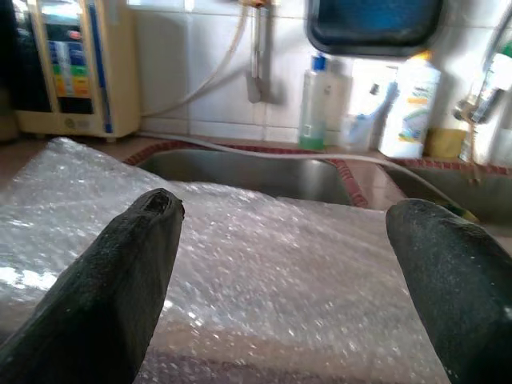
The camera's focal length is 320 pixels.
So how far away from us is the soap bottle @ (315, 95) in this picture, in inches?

27.1

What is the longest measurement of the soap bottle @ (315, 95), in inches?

7.8

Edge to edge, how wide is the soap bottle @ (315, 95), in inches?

2.1

